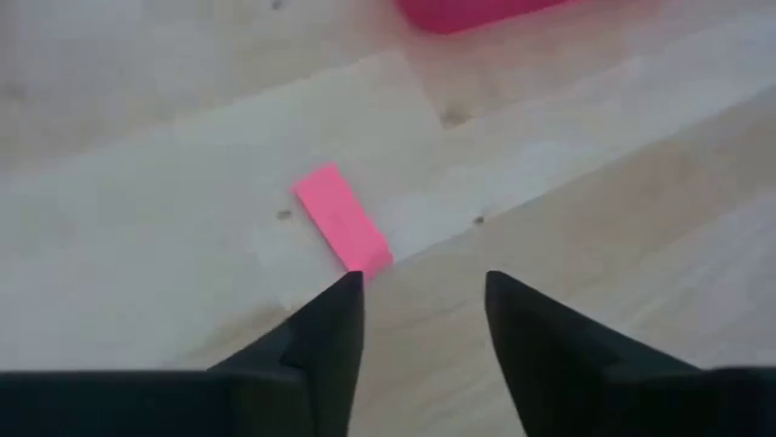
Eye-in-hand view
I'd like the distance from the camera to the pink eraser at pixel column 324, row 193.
The camera is 16 cm from the pink eraser at pixel column 324, row 193.

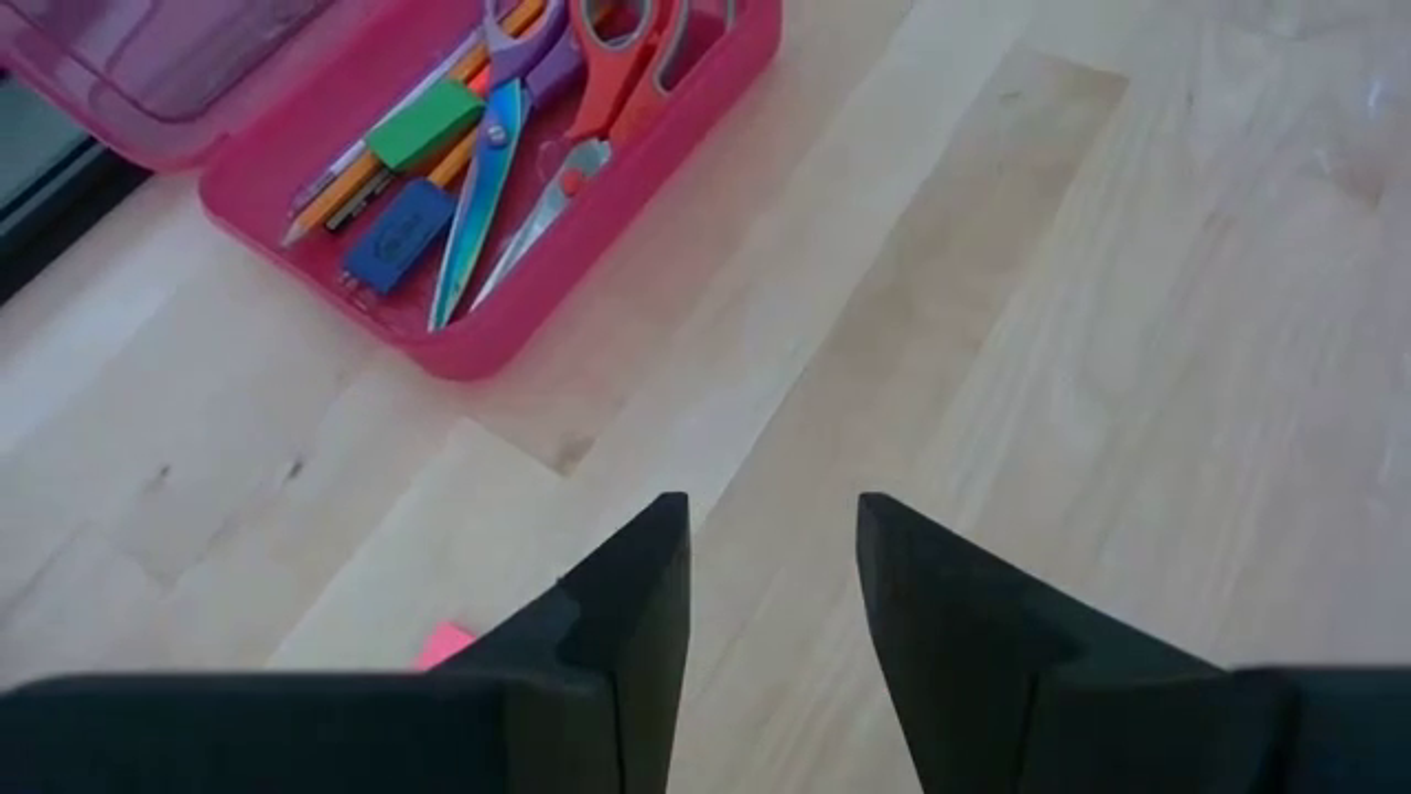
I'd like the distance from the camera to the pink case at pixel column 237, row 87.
The camera is 28 cm from the pink case at pixel column 237, row 87.

